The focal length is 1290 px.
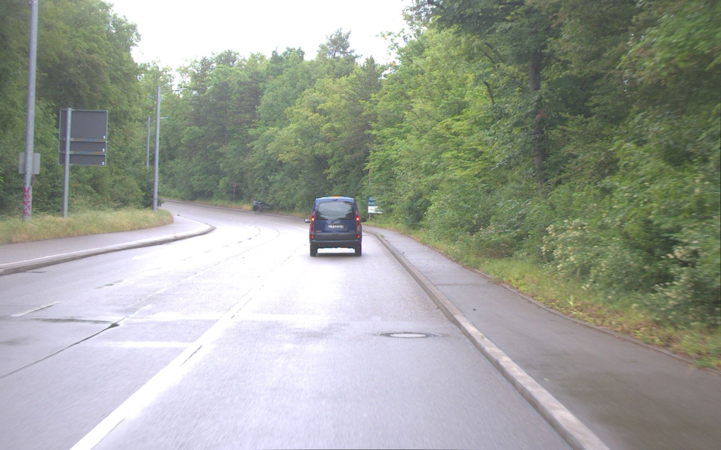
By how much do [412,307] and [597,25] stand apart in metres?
6.03

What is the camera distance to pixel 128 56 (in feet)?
257

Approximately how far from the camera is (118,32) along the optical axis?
3117 inches

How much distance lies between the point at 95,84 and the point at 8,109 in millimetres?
18588

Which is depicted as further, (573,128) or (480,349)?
(573,128)

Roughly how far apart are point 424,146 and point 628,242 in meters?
50.7

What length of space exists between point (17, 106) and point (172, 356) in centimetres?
4176

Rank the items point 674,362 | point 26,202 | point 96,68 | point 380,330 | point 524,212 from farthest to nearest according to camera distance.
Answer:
point 96,68 → point 26,202 → point 524,212 → point 380,330 → point 674,362

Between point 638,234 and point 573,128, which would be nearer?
point 638,234

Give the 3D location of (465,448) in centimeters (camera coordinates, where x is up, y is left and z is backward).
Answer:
(-148, -70, -838)

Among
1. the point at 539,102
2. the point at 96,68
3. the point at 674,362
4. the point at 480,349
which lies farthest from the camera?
the point at 96,68

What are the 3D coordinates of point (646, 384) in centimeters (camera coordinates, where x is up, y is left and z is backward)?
(-139, -247, -1100)

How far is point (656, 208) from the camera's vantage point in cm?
1919

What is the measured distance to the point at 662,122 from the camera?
20.5 meters

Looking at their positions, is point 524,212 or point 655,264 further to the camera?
point 524,212

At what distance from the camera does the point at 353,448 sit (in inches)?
330

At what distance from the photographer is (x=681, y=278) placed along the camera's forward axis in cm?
1675

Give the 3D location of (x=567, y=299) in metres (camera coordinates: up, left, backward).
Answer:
(-1.15, -3.08, -18.98)

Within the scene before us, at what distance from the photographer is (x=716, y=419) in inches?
357

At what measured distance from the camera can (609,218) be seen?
66.3 feet

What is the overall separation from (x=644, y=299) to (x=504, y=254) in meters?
17.5

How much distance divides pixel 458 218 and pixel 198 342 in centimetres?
3076

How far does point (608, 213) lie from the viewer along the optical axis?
2085 cm
